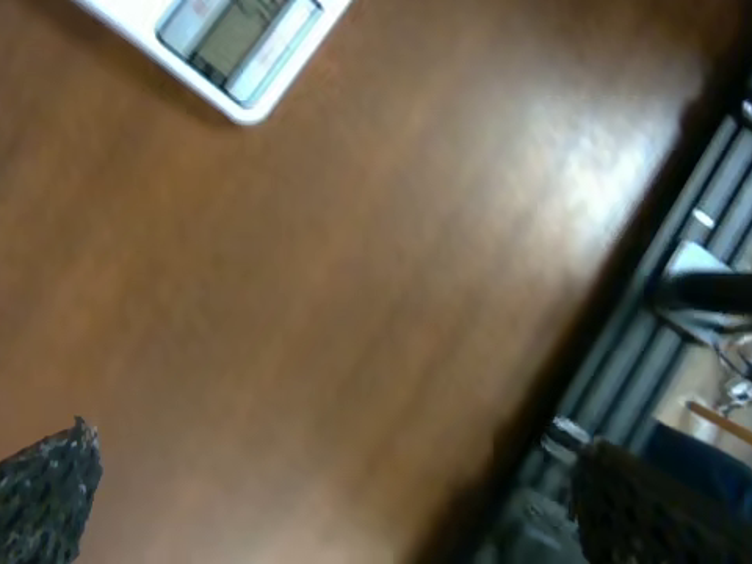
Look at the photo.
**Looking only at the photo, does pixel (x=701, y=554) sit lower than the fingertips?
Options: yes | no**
yes

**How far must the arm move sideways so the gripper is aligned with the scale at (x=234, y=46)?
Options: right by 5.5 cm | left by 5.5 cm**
left by 5.5 cm

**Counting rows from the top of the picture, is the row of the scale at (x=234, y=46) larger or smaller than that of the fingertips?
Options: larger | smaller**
smaller

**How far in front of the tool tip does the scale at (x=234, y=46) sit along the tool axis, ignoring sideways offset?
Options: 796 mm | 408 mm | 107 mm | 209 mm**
209 mm

